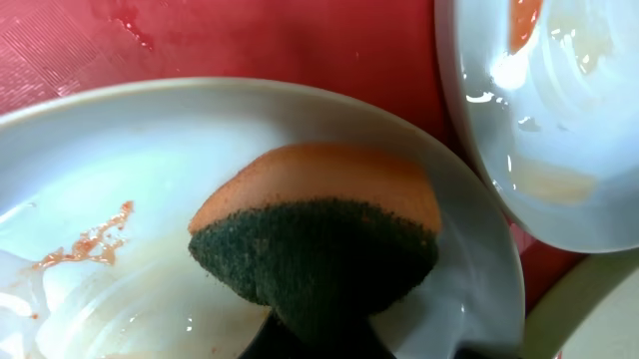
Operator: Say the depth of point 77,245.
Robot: 3.0 inches or so.
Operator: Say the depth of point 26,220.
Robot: 2.9 inches or so.
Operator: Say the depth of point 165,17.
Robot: 2.8 inches or so.
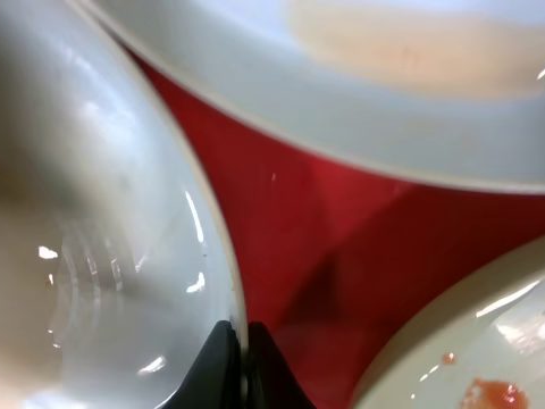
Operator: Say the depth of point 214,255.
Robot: 3.2 inches or so.
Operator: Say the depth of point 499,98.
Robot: 2.8 inches or so.
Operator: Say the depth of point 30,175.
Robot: 3.2 inches or so.
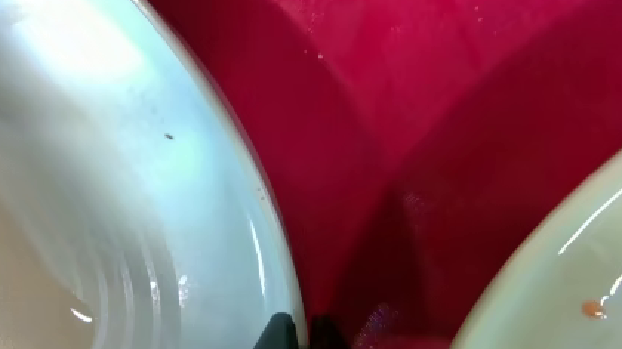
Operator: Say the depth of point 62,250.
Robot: 4.3 inches or so.
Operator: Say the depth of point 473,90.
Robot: 3.2 inches or so.
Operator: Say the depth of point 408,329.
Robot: 3.7 inches or so.
